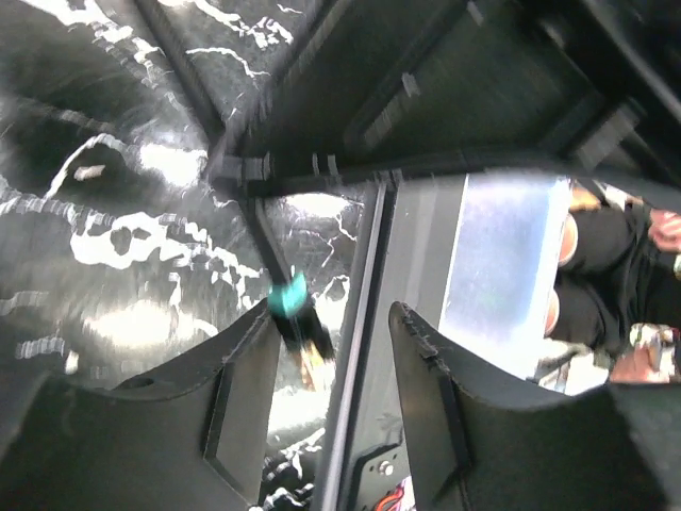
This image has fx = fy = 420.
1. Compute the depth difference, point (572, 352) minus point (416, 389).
34.3 in.
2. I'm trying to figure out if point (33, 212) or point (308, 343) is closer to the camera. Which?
Point (308, 343).
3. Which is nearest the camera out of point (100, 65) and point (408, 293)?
Point (100, 65).
